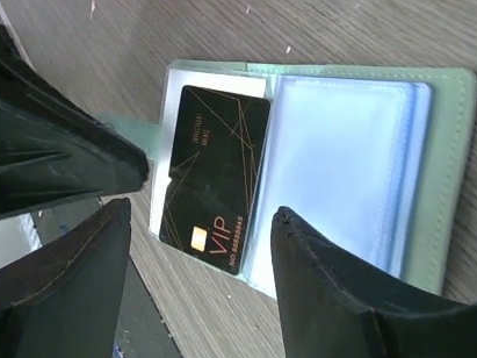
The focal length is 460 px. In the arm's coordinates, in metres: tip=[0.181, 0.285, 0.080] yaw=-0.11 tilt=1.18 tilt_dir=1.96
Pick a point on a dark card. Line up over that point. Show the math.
Dark card: pixel (222, 127)
Spot straight below the gripper: (316, 206)
Offset right in the image ≈ -0.046 m
Offset up in the image ≈ 0.037 m
Image right, in the arm's axes = (cos(yaw), sin(yaw)) = (cos(-0.11), sin(-0.11)) = (0.994, -0.110)
Image up, in the arm's axes = (-sin(yaw), cos(yaw)) = (0.110, 0.994)
Move = offset right × image right + offset up × image up = -0.046 × (0.994, -0.110) + 0.037 × (0.110, 0.994) = (-0.042, 0.042) m
Goal = tip + move = (0.181, 0.285) + (-0.042, 0.042) = (0.139, 0.327) m
Length of the move = √((-0.042)² + 0.042²) = 0.059 m
Lined up to begin with (within 0.02 m)? 0.059 ≥ 0.02, so no
